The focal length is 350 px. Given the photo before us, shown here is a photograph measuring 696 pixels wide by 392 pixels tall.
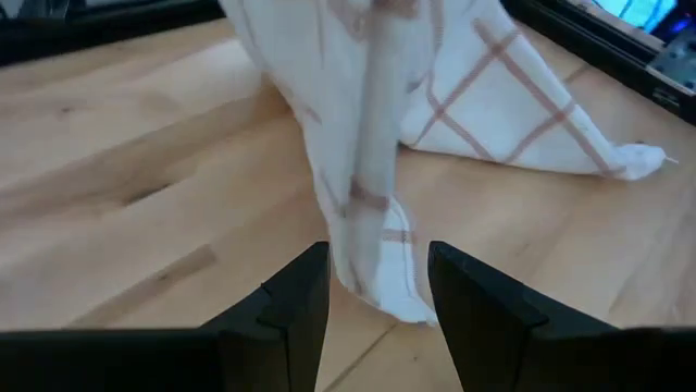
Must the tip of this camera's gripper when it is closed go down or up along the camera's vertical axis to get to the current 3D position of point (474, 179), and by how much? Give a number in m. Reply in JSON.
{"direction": "up", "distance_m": 0.034}

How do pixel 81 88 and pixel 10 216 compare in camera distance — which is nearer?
pixel 10 216

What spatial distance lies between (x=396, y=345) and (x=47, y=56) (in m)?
0.30

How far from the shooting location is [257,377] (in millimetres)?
45

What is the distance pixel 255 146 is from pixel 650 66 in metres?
0.42

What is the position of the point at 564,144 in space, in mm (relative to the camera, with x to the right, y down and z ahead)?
(158, -41, 258)

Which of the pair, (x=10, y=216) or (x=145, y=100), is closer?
(x=10, y=216)

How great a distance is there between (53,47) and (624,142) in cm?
47.5

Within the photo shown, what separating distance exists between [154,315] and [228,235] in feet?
0.17

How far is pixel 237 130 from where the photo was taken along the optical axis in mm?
237

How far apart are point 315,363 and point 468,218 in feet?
0.57

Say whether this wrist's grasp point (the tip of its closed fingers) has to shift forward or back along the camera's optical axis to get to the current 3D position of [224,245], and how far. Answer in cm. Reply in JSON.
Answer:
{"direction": "forward", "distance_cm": 7.7}

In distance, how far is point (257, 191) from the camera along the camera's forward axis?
211mm

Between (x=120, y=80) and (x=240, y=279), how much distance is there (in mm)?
173

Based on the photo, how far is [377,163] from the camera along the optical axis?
0.14 m

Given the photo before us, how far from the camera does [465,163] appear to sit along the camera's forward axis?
0.864 ft

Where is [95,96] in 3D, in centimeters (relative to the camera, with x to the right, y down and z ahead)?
(-16.7, -6.8, 22.8)

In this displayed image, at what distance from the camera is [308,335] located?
0.07 m

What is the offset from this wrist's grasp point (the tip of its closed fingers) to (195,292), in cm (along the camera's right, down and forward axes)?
(-8.5, 2.5, 5.9)

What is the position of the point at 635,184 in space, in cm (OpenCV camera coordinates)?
(23.8, -1.3, 29.1)

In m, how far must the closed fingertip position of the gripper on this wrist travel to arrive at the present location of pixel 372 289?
0.06

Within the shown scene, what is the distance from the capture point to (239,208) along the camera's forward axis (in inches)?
7.93

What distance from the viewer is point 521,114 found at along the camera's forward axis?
0.823 feet

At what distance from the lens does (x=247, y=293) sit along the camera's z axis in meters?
0.17
